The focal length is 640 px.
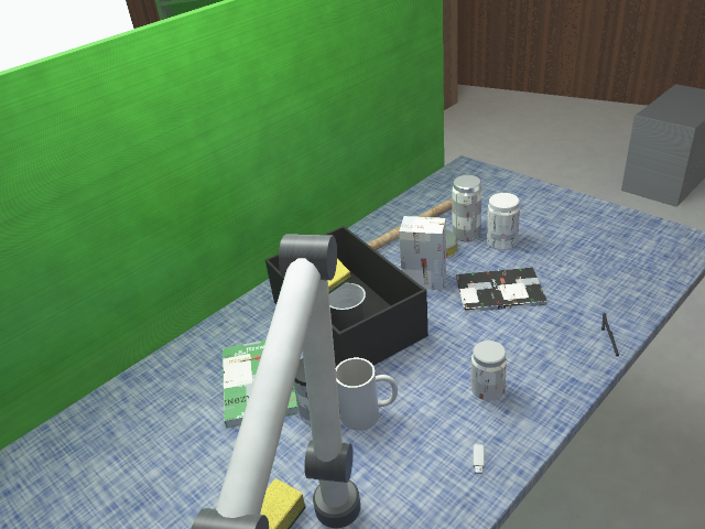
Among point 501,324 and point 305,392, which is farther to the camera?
point 501,324

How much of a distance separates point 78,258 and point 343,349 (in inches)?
21.02

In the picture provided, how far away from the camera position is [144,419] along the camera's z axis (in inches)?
46.88

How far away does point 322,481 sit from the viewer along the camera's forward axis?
3.062ft

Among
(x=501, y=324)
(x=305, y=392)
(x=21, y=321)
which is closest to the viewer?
(x=305, y=392)

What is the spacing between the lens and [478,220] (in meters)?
1.522

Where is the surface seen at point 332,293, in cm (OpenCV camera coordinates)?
(-4.2, 6.0, 132.1)

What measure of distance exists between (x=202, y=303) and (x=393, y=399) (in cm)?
57.6

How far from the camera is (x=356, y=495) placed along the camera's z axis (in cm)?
97.9

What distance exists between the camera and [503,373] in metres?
1.113

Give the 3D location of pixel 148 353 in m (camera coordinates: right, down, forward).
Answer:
(-0.455, 0.197, 1.422)

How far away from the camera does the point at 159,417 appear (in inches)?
46.92

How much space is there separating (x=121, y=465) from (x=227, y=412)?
198 mm

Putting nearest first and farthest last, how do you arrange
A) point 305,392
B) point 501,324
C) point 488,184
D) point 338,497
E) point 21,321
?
point 338,497, point 305,392, point 21,321, point 501,324, point 488,184

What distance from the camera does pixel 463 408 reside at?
1.140 meters

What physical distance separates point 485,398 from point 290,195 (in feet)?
2.313

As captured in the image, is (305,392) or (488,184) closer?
(305,392)

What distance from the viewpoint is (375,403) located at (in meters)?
1.107

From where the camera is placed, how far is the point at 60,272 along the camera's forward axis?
120.1cm

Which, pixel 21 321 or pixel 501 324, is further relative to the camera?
pixel 501 324

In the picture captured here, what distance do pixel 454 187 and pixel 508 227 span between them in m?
0.154

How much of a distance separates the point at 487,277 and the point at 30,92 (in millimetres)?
958

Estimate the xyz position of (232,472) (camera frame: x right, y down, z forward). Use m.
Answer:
(-0.116, 0.201, 0.619)
